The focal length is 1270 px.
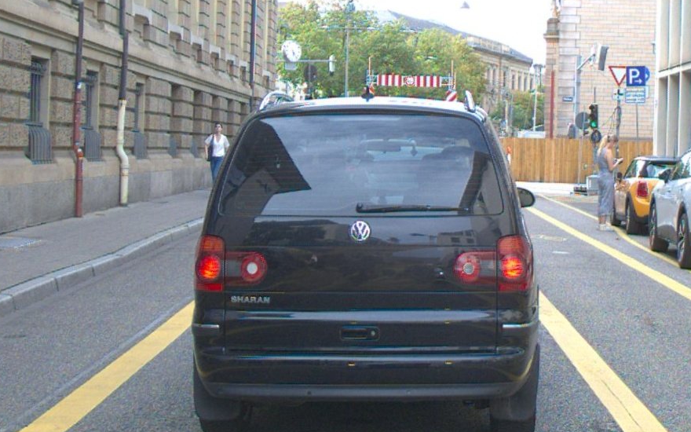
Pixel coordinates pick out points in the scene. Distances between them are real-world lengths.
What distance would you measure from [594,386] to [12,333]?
16.6ft

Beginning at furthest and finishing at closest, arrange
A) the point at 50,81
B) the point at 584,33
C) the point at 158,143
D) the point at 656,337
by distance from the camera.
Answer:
the point at 584,33, the point at 158,143, the point at 50,81, the point at 656,337

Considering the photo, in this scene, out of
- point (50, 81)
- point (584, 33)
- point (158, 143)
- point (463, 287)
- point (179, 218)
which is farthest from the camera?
point (584, 33)

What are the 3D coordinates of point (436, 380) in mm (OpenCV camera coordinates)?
(412, 711, 5784)

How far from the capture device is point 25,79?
63.3 ft

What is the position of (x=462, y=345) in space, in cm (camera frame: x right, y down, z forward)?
(54, 57, 583)

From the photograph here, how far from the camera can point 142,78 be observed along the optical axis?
28527 mm

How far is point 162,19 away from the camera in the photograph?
99.1 ft

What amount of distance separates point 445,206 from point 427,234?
0.15 m

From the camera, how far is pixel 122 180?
84.7 ft

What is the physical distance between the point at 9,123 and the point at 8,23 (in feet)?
4.50

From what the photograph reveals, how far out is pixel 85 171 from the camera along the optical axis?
2260cm

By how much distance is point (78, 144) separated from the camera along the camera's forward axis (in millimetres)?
22123

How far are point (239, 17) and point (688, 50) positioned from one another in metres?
15.2

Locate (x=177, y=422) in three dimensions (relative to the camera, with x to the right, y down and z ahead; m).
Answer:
(-0.93, 1.10, 7.25)

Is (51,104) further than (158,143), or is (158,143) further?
(158,143)

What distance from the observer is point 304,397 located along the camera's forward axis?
5.90 m

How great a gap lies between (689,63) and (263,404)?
35.3 meters

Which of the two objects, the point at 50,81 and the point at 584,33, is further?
the point at 584,33

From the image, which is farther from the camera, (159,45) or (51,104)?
(159,45)

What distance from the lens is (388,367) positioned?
19.0ft

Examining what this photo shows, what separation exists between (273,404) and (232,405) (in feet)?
1.11

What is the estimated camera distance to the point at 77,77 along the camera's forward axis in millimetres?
22306
